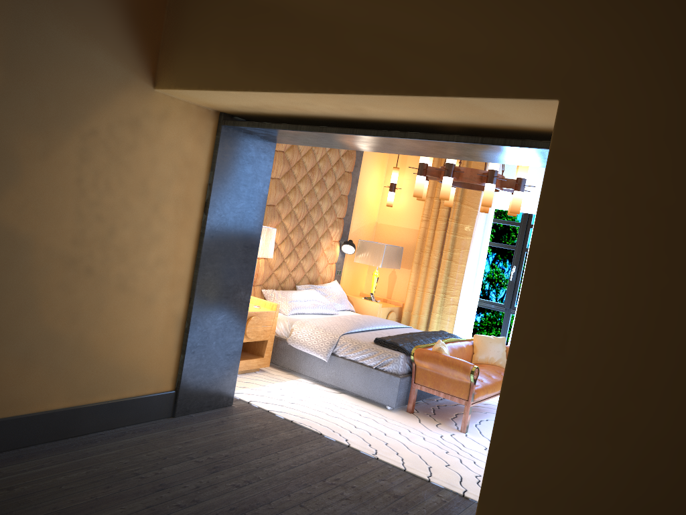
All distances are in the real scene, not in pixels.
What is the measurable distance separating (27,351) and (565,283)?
9.39 ft

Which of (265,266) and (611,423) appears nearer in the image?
(611,423)

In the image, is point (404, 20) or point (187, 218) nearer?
point (404, 20)

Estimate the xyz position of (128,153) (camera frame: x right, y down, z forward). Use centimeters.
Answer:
(-131, -71, 362)

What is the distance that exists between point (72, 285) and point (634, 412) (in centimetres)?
299

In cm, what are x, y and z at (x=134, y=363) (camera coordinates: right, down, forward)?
(-139, 62, 396)

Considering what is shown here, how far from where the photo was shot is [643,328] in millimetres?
2102

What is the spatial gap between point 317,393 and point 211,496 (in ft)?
7.51

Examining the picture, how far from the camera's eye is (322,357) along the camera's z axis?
18.5ft

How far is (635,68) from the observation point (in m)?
2.15

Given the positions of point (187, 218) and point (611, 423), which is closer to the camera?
point (611, 423)

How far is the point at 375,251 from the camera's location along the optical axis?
24.8 feet

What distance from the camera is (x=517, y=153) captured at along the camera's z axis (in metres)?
3.12

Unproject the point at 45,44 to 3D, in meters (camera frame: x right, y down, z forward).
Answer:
(-1.56, -1.18, 3.11)

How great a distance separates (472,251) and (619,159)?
5241 millimetres

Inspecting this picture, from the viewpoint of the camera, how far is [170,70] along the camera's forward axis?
142 inches

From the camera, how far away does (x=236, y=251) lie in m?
4.47

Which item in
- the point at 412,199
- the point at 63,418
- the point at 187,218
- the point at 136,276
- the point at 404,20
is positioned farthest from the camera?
the point at 412,199

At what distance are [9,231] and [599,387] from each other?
294 cm

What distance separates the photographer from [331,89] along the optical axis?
9.57 feet

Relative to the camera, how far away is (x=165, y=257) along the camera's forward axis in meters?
4.00

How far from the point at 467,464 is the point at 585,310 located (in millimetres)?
2514

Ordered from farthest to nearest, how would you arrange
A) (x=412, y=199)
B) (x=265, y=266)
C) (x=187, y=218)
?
(x=412, y=199)
(x=265, y=266)
(x=187, y=218)
